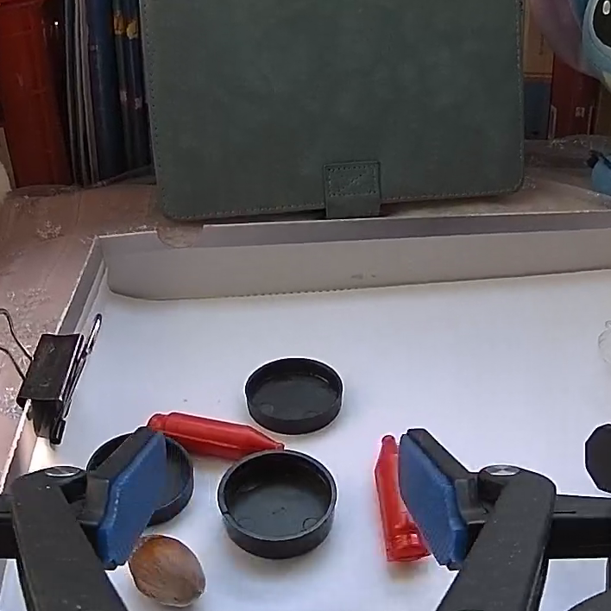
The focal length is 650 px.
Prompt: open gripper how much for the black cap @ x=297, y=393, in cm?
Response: Close to 3.4 centimeters.

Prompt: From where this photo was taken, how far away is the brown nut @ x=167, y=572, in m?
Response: Approximately 0.151 meters.

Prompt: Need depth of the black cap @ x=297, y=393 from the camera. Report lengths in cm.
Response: It's roughly 22.5 centimeters from the lens.

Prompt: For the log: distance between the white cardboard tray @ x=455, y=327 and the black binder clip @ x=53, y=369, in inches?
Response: It comes to 6.3 inches.

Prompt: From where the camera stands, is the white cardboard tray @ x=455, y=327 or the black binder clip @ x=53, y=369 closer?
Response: The black binder clip, it seems.

